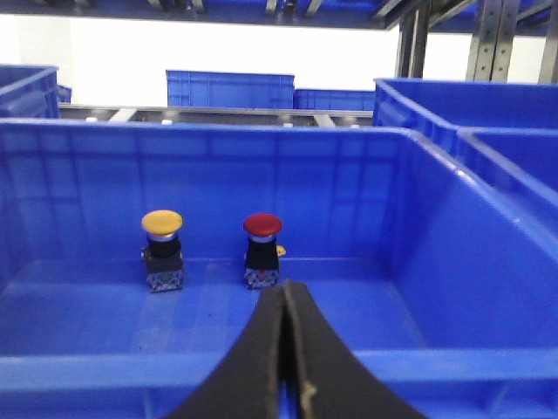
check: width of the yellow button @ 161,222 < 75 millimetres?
yep
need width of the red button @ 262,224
I'd put it at 36 millimetres.
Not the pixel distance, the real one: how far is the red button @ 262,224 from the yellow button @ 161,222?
Straight line: 95 millimetres.
